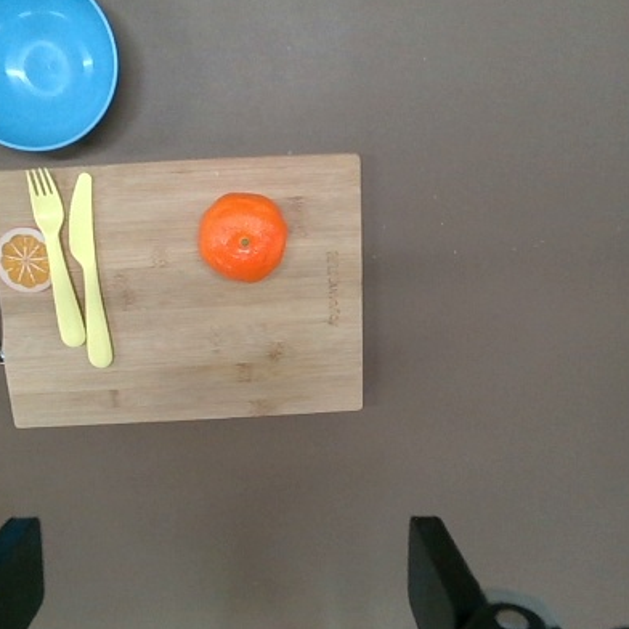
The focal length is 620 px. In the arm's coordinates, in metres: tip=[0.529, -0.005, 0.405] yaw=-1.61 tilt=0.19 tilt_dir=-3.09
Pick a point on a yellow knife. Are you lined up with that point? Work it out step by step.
Yellow knife: pixel (81, 209)
Where the gripper would land: (245, 257)
Offset right in the picture ≈ -0.140 m
Offset up in the picture ≈ 0.034 m
Picture right, in the arm's axes = (cos(yaw), sin(yaw)) = (cos(-1.61), sin(-1.61)) = (-0.039, -0.999)
Picture up, in the arm's axes = (-sin(yaw), cos(yaw)) = (0.999, -0.039)
Move = offset right × picture right + offset up × picture up = -0.140 × (-0.039, -0.999) + 0.034 × (0.999, -0.039) = (0.039, 0.139) m
New position = tip + move = (0.529, -0.005) + (0.039, 0.139) = (0.568, 0.134) m
Distance to move = √(0.039² + 0.139²) = 0.144 m
Lined up (within 0.02 m)? 0.144 ≥ 0.02, so no
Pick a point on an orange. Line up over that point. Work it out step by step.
Orange: pixel (241, 233)
Where the gripper would land: (245, 257)
Offset right in the picture ≈ -0.003 m
Offset up in the picture ≈ 0.020 m
Picture right, in the arm's axes = (cos(yaw), sin(yaw)) = (cos(-1.61), sin(-1.61)) = (-0.039, -0.999)
Picture up, in the arm's axes = (-sin(yaw), cos(yaw)) = (0.999, -0.039)
Move = offset right × picture right + offset up × picture up = -0.003 × (-0.039, -0.999) + 0.020 × (0.999, -0.039) = (0.020, 0.002) m
New position = tip + move = (0.529, -0.005) + (0.020, 0.002) = (0.549, -0.003) m
Distance to move = √(0.020² + 0.002²) = 0.02010 m
Lined up before the move (within 0.02 m)? 0.02010 ≥ 0.02, so no
